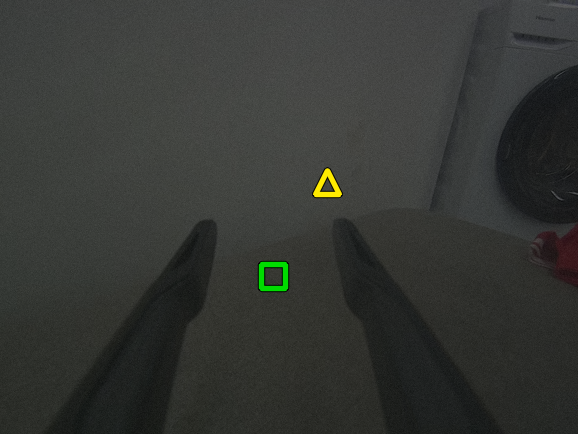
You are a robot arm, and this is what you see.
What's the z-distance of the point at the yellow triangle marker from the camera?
69.3 cm.
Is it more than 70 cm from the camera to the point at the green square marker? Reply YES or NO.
NO.
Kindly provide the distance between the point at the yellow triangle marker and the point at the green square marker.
42.3 cm.
